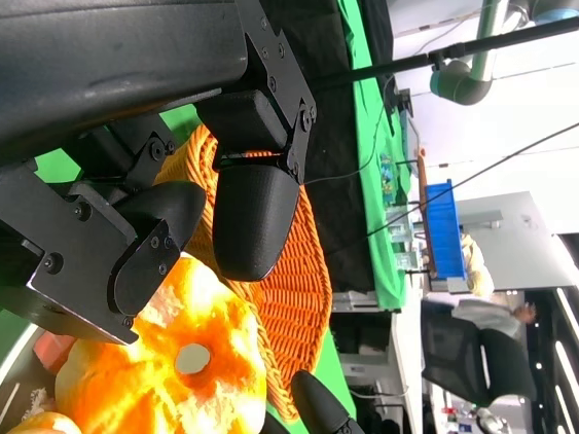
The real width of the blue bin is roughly 7.5 centimetres.
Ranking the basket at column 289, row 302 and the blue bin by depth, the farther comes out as the blue bin.
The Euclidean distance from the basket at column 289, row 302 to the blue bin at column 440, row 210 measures 72.5 centimetres.
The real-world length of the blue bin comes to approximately 25.7 centimetres.
